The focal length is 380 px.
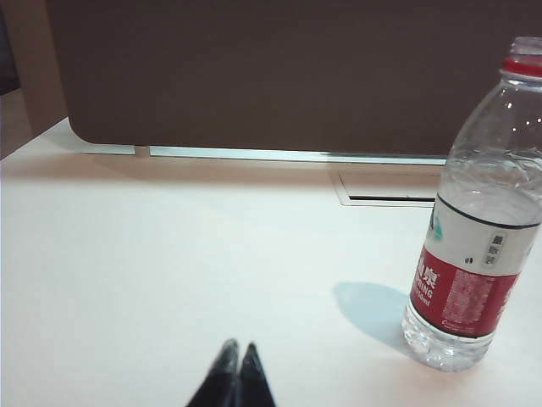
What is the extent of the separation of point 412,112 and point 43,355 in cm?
56.4

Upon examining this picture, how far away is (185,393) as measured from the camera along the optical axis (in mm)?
263

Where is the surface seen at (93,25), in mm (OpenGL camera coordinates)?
(-251, 244, -525)

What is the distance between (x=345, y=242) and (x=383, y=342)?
145mm

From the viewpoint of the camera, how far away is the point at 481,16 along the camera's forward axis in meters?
0.533

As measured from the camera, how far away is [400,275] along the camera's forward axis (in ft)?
1.279

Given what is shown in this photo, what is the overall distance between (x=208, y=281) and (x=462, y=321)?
8.59 inches

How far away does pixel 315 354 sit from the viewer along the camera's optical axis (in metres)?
0.297

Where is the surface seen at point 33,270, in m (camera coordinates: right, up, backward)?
(-0.233, -0.063, -0.368)

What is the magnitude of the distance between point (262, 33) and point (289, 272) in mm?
343

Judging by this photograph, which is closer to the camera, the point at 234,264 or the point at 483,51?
the point at 234,264

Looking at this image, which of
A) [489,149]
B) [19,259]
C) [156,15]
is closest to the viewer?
[489,149]

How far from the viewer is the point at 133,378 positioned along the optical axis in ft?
0.890

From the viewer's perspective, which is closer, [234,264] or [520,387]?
[520,387]

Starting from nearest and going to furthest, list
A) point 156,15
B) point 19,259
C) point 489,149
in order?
point 489,149 → point 19,259 → point 156,15

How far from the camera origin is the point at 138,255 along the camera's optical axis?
39.7cm

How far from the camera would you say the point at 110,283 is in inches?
14.07

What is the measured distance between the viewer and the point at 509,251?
23.5 cm

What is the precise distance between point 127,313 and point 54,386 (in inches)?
2.96

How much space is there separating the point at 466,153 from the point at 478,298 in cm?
9.6

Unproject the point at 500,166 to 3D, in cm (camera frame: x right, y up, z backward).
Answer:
(12.6, 2.2, -21.9)

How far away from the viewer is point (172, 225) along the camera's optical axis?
0.452m
